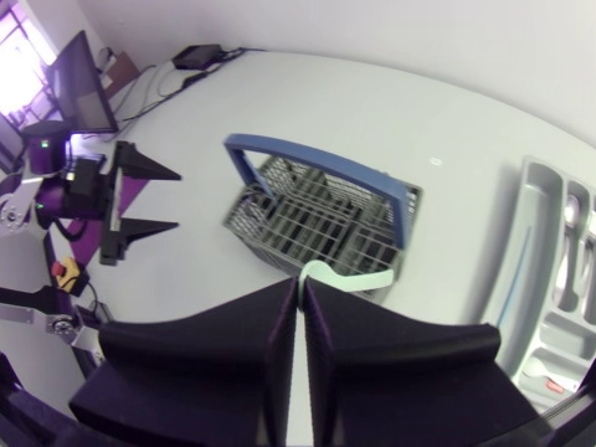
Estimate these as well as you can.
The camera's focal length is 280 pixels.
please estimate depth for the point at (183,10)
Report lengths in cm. 86.8 cm
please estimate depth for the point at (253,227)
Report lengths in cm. 35.2 cm
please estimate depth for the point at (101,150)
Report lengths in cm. 85.6 cm
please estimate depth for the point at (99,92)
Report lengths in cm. 65.8 cm
